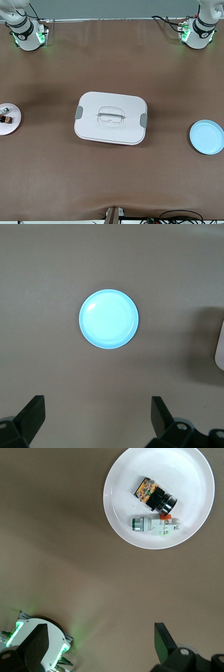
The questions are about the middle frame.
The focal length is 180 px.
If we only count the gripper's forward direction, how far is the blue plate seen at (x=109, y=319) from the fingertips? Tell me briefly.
424 millimeters from the fingertips.
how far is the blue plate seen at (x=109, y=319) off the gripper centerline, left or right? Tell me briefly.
Should be 8 millimeters to the right.
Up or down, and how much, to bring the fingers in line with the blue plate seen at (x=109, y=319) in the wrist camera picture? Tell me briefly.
Approximately 86 millimeters up.
